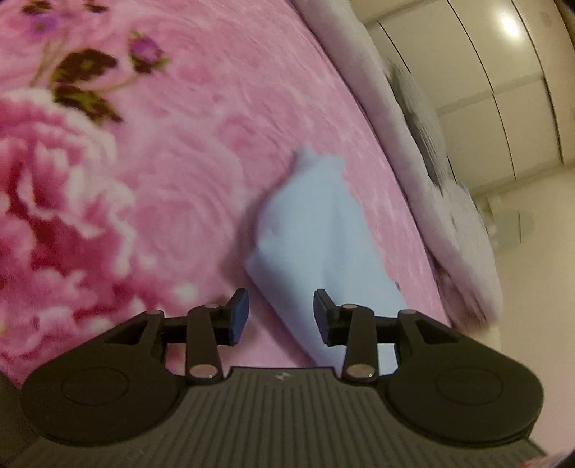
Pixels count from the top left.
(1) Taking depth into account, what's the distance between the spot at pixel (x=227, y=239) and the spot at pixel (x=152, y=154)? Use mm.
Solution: 79 mm.
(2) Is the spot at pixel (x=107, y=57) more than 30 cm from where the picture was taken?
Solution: No.
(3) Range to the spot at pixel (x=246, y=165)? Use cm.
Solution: 23 cm.
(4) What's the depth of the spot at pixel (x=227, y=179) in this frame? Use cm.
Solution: 21 cm.
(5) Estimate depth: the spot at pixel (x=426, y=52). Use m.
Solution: 1.46 m.
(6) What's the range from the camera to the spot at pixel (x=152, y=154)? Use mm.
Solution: 153 mm.
